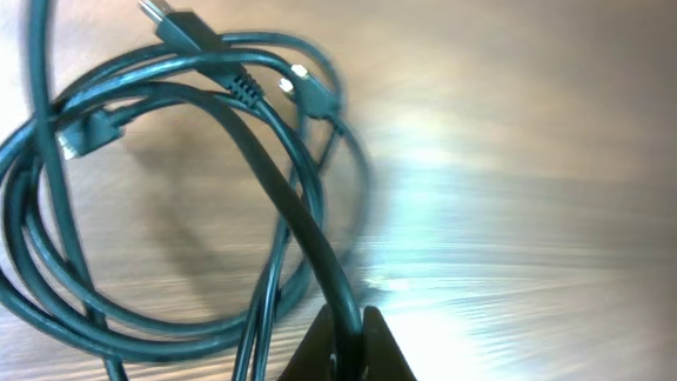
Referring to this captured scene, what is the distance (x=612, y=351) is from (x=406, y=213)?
438 mm

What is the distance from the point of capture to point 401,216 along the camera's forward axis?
1.031 feet

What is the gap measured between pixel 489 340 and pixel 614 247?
0.778 ft

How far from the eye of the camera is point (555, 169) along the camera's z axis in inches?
15.80

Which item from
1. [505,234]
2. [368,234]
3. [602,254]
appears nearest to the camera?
[368,234]

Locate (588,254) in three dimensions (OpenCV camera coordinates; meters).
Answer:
(0.307, 0.079, 0.453)

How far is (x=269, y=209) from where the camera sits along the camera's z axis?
262mm

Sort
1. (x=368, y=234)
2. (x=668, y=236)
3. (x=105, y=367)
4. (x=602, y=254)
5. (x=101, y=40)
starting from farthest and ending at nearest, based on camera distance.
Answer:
(x=668, y=236) → (x=602, y=254) → (x=368, y=234) → (x=105, y=367) → (x=101, y=40)

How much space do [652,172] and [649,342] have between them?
274 mm

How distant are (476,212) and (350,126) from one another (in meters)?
0.16

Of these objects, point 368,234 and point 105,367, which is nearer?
point 105,367

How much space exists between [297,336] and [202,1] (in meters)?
0.23

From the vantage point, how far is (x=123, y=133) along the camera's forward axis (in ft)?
0.71

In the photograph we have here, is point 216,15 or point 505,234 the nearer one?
point 216,15

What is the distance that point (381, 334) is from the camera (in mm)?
76

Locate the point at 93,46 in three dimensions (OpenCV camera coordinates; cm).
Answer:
(-13.0, -7.7, 20.6)

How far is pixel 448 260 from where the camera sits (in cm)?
34.5

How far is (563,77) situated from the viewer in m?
0.39

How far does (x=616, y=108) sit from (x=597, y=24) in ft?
0.34

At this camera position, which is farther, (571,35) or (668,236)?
(668,236)

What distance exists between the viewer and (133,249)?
228 mm

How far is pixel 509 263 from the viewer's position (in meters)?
0.39

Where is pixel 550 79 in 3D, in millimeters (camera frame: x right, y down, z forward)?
(217, -114, 379)
